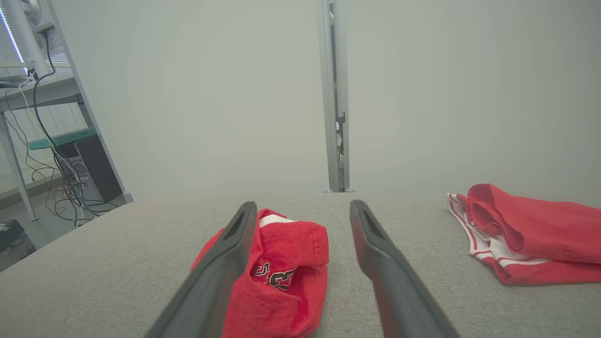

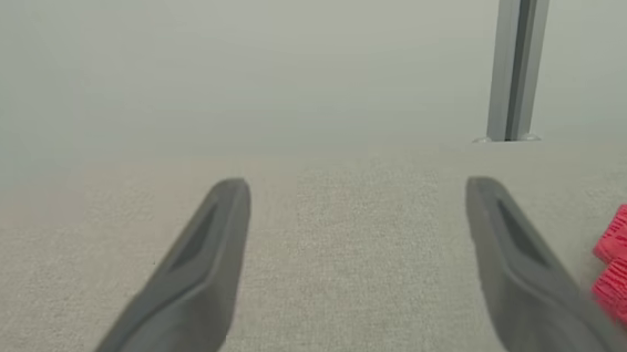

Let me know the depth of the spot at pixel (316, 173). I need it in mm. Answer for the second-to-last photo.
803

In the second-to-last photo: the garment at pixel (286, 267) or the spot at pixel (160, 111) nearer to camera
garment at pixel (286, 267)

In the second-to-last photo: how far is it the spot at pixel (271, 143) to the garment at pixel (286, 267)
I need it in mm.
625

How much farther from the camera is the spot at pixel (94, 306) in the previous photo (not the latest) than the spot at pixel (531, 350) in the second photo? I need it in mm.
193

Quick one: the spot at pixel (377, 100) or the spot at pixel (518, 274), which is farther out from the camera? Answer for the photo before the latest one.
spot at pixel (377, 100)

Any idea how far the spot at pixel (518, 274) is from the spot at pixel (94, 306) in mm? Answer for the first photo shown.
465

